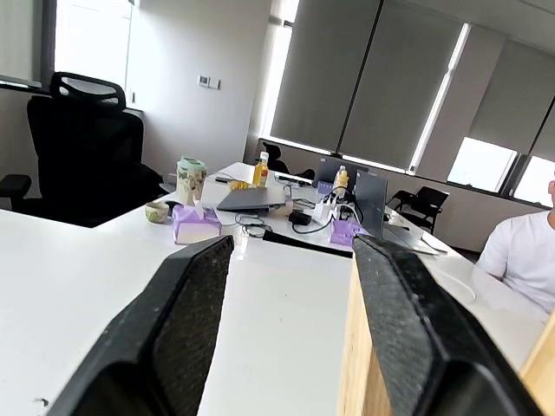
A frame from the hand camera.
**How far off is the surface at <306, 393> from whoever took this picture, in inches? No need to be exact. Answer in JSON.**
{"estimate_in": 13}

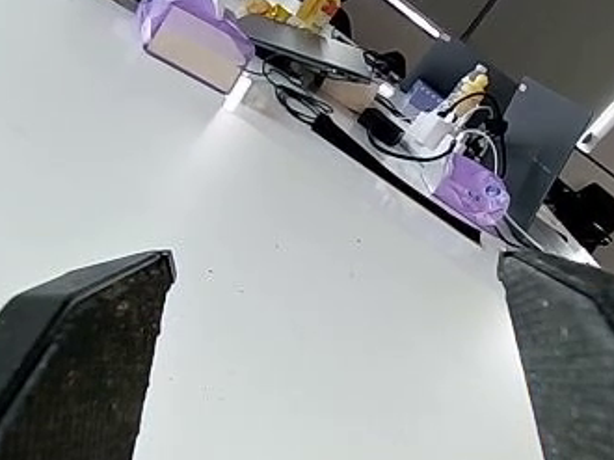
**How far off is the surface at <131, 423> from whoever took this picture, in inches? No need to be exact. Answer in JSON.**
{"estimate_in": 3}

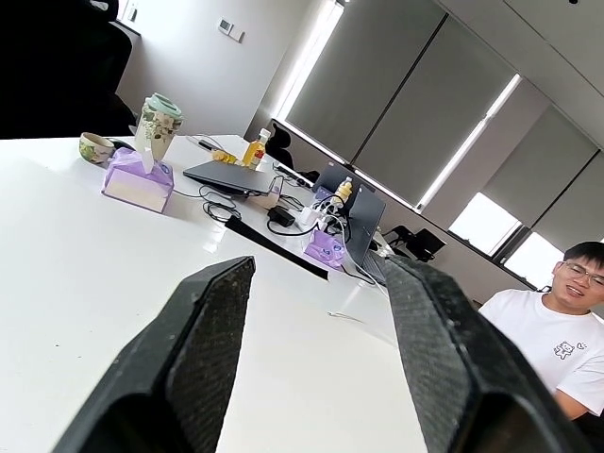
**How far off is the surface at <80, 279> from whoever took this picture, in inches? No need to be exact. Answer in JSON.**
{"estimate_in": 13}

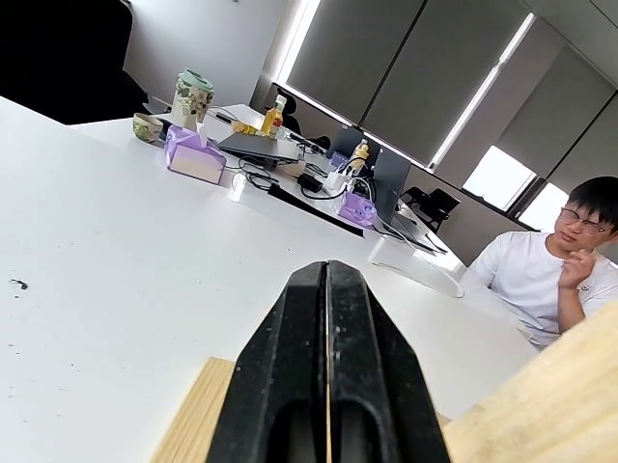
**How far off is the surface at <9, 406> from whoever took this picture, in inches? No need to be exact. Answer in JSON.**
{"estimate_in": 7}

